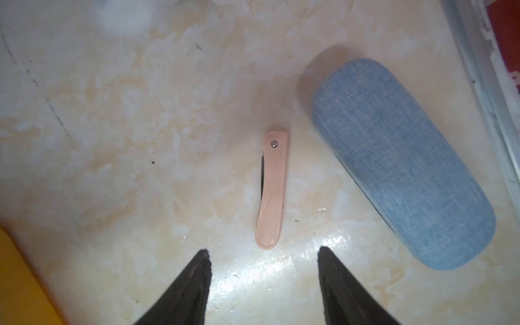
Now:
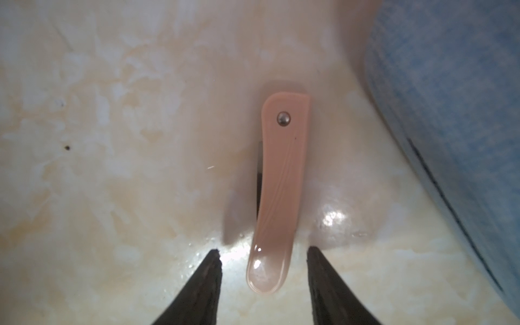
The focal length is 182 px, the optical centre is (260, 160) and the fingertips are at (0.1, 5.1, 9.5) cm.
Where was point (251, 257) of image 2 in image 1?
[258, 226]
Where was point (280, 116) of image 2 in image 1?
[272, 143]
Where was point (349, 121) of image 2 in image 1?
[309, 144]
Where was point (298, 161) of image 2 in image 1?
[283, 166]
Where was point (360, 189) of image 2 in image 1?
[319, 182]
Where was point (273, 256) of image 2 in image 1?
[271, 223]
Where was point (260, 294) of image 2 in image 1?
[264, 250]
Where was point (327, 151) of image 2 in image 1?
[299, 161]
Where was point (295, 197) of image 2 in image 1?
[282, 186]
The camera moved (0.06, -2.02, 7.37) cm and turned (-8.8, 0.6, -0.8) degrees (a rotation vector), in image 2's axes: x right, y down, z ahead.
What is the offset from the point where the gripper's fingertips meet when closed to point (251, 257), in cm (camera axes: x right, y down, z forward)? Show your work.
In image 1: (258, 226)
Lens distortion: small
Corrected for the turn = (258, 226) rotated by (8.8, -0.6, 0.8) degrees = (256, 196)
Parallax in y = 196 - 257 = -61 px
Pixels from centre = 196 - 160 = 36 px
Depth = (focal length * move down - pixels from centre * move ahead) / parallax = (182 * (-2.02) - 36 * 7.37) / (-61) = (-367.64 - 265.32) / (-61) = -632.96 / (-61) = 10.4 cm
Right of the camera: about -0.5 cm
Down from the camera: about 5.2 cm
Offset = (right, down, depth) - fingertips = (-0.5, 5.2, 10.4) - (0.1, 5.1, 9.5) = (-0.6, 0.1, 0.9) cm
Between the fingers? maybe
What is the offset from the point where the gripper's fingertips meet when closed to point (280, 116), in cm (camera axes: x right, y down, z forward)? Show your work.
In image 1: (272, 143)
Lens distortion: small
Corrected for the turn = (272, 143) rotated by (8.8, -0.6, 0.8) degrees = (271, 114)
Parallax in x = 271 - 280 = -9 px, too small to triangulate
Depth: about 8.5 cm
Right of the camera: about 1.0 cm
Down from the camera: about -1.9 cm
Offset = (right, down, depth) - fingertips = (1.0, -1.9, 8.5) - (0.1, 5.1, 9.5) = (0.9, -7.0, -1.0) cm
Between the fingers? no
